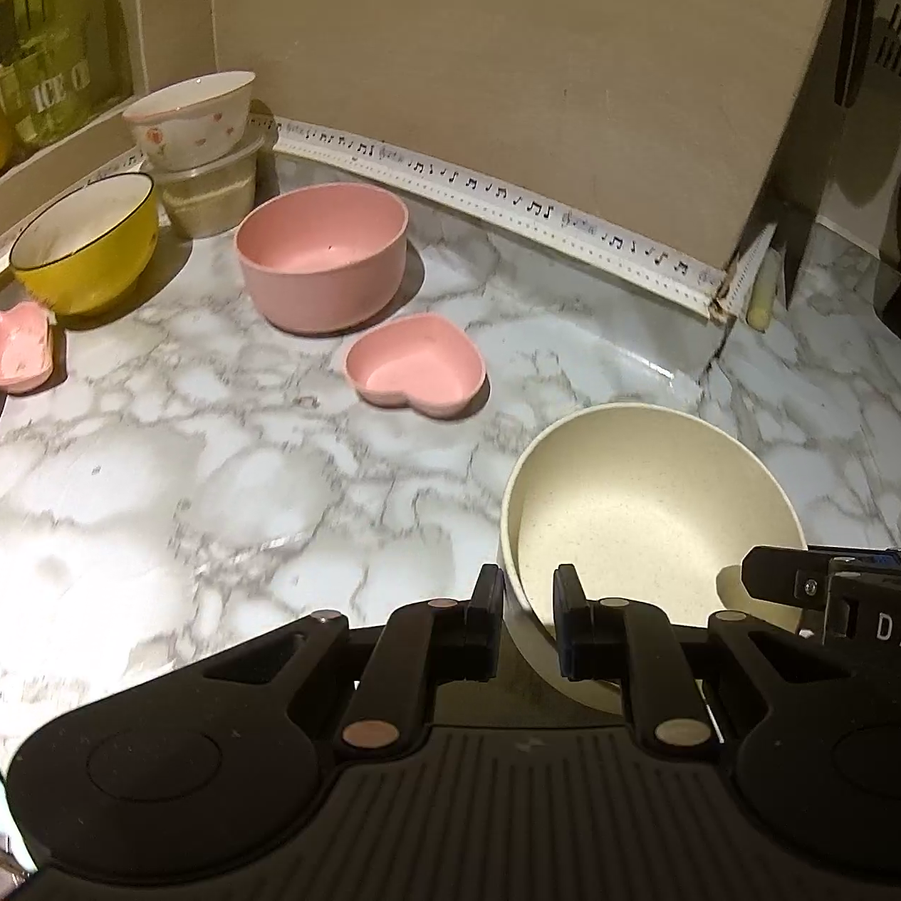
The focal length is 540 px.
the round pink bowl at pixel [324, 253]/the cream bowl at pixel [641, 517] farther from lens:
round pink bowl
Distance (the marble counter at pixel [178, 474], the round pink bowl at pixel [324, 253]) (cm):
19.0
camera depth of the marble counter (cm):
23.7
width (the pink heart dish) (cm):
7.9
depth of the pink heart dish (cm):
30.1
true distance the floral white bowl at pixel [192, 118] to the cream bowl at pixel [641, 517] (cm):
38.6
